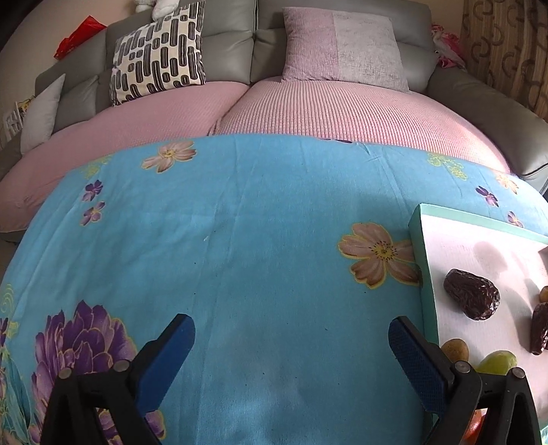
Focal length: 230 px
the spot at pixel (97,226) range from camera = 0.229 meters
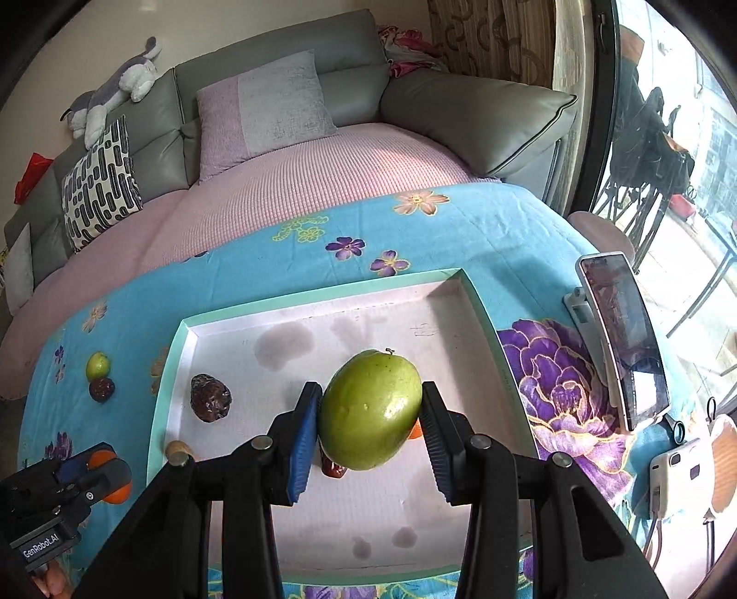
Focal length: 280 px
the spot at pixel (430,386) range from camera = 0.108 meters
